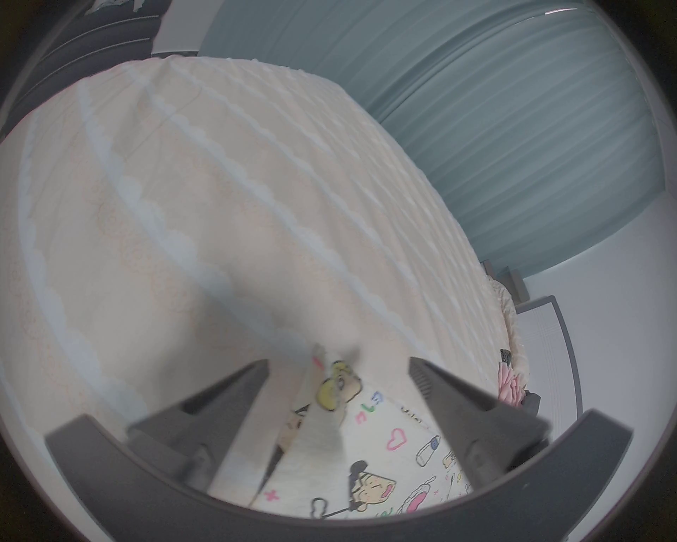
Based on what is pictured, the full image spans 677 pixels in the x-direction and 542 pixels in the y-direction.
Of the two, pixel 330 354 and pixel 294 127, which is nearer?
pixel 330 354

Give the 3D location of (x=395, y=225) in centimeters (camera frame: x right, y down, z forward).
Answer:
(8.9, -7.2, 27.0)

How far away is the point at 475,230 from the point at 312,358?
57.75 inches

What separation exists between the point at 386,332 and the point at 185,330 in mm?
154

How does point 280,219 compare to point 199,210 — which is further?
point 280,219

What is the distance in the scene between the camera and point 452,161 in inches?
34.54

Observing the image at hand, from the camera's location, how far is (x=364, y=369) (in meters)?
0.131

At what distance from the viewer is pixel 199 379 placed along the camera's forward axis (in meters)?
0.068

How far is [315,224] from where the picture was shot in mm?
159

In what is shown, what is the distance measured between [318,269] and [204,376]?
10.3 centimetres

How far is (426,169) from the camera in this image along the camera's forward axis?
0.975m

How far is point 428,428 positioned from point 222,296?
222 mm

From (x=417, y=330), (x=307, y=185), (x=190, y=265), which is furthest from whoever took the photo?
(x=417, y=330)

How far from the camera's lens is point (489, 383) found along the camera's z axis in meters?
0.345

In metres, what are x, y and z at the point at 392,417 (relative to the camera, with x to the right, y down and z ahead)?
(0.044, 0.116, 0.119)

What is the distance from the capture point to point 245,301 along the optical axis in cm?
9.8

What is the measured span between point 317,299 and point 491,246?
1.578 meters

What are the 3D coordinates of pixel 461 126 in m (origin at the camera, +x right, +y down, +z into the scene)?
(0.689, -0.812, 0.725)

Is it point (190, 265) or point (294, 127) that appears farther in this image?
point (294, 127)

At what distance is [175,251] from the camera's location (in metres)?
0.081

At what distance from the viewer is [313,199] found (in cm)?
17.1

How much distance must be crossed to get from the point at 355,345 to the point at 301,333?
47 millimetres

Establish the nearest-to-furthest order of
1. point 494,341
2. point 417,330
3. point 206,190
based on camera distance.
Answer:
point 206,190 → point 417,330 → point 494,341
